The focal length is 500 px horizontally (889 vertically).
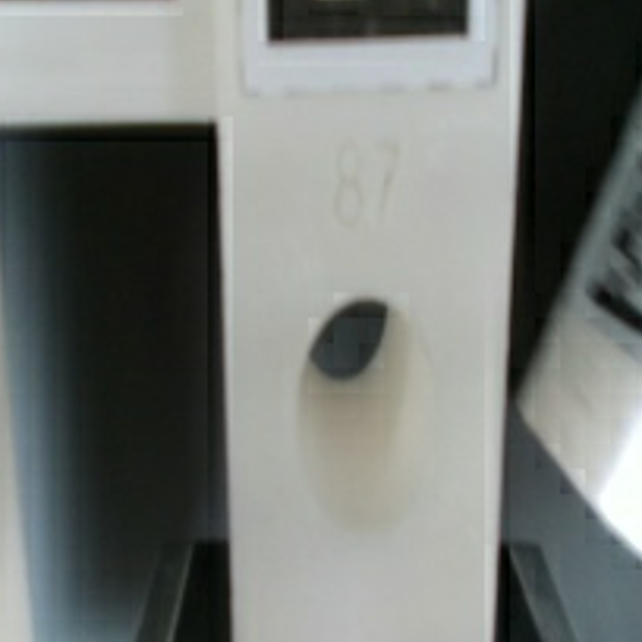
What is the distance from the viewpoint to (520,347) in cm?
11.4

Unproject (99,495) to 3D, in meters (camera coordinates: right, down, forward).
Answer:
(-0.050, 0.022, 0.113)

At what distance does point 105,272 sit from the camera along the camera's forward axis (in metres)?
0.104

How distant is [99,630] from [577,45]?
0.129 metres

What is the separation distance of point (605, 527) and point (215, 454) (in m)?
0.095

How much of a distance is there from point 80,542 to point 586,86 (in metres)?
0.125

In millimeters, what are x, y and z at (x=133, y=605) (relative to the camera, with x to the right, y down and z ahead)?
(-44, 38, 117)

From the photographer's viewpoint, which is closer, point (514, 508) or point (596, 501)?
point (596, 501)

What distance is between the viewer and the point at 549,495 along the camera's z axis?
121mm

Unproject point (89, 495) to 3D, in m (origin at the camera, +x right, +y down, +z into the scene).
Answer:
(-0.052, 0.022, 0.112)

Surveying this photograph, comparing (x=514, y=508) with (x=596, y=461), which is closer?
(x=596, y=461)

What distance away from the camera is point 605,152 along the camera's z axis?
10.9cm

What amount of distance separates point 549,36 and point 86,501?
11.5cm

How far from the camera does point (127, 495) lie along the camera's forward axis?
4.44 inches

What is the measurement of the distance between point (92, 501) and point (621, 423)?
11.0 cm

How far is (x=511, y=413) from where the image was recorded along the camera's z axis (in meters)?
0.118

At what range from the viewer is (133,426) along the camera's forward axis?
11.0 cm

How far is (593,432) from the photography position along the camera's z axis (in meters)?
0.098

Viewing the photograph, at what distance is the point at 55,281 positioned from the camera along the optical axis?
0.105 m
